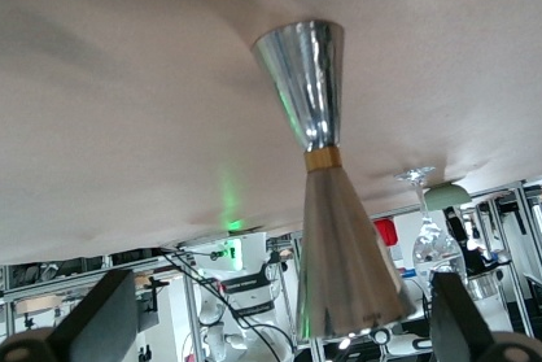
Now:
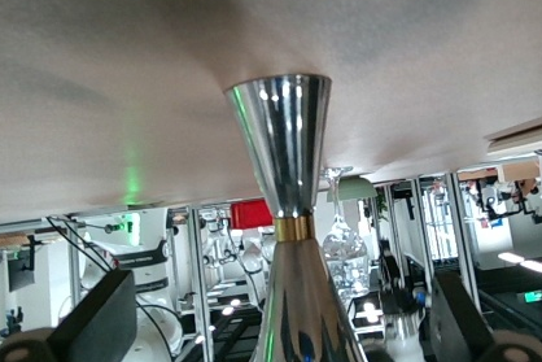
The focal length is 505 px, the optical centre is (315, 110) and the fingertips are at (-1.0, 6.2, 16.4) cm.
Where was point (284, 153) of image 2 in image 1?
[305, 93]
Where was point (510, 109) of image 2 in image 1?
out of view
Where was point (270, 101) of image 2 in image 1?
[287, 47]
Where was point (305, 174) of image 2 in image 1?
[327, 111]
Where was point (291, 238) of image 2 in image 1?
[319, 166]
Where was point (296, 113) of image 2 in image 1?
[312, 55]
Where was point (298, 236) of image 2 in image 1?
[326, 165]
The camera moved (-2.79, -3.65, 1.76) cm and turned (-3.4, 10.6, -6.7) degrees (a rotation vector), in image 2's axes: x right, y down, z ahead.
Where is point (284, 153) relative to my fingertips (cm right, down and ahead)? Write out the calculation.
In image 1: (305, 93)
Lens distortion: small
Corrected for the turn = (305, 93) rotated by (3.4, -10.6, 6.7) degrees = (214, 56)
Disparity in y = 56 − 153 = -97 px
Pixels from centre = 56 − 110 = -54 px
Depth = (focal length × move down − pixels from centre × move ahead) ÷ disparity = (505 × (-3.65) − (-54) × 1.76) ÷ (-97) = (-1843.25 − (-95.04)) ÷ (-97) = -1748.21 ÷ (-97) = 18.0 cm
Right of the camera = (x − centre x) × depth ÷ focal length = (284 − 315) × 18.0 ÷ 505 = -1.1 cm
Down from the camera = (y − centre y) × depth ÷ focal length = (153 − 110) × 18.0 ÷ 505 = 1.5 cm
Offset = (right, down, depth) − fingertips = (-1.1, 1.5, 18.0) − (-1.0, 6.2, 16.4) = (-0.1, -4.7, 1.6) cm
If I closed now, would that point be between the fingertips? no
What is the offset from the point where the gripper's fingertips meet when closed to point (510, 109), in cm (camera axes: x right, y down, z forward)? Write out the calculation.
In image 1: out of view, so can't triangulate
Depth ≈ 34.9 cm
Right of the camera = (x − centre x) × depth ÷ focal length = (510 − 315) × 34.9 ÷ 505 = 13.5 cm
Down from the camera = (y − centre y) × depth ÷ focal length = (109 − 110) × 34.9 ÷ 505 = -0.1 cm
Offset = (right, down, depth) − fingertips = (13.5, -0.1, 34.9) − (-1.0, 6.2, 16.4) = (14.5, -6.3, 18.5) cm
If I closed now, would that point be between the fingertips? no
